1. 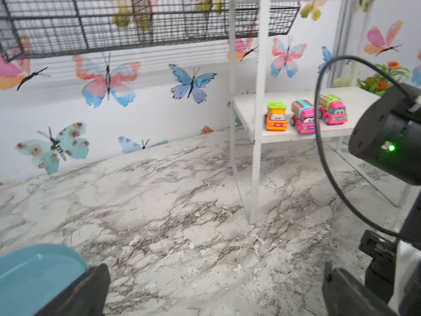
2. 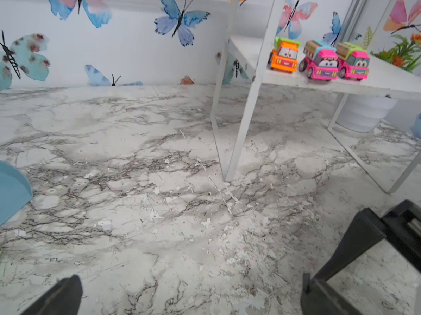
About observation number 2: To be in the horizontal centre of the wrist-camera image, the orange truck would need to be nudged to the left.
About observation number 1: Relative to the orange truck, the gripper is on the left.
